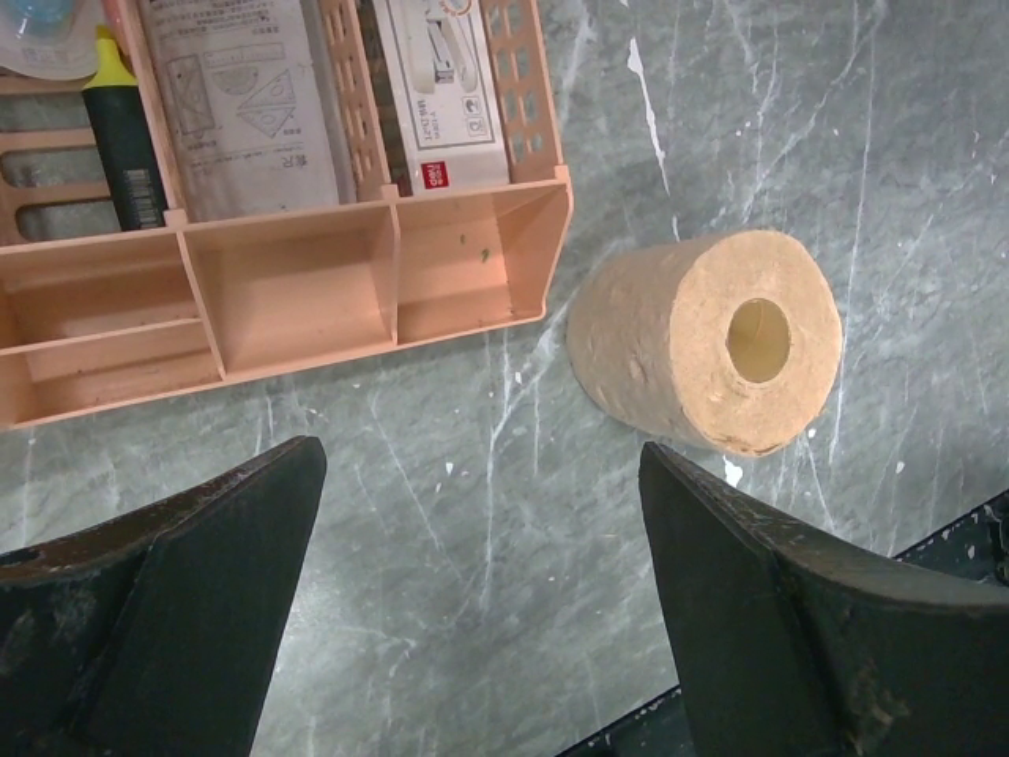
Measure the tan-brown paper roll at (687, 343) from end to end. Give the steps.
Actual span: about 14.7 cm
Endpoints: (568, 343), (841, 343)
Span in pixels = 841 - 568 = 273 px
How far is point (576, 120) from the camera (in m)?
0.376
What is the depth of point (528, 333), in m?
0.374
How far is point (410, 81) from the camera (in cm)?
29.8
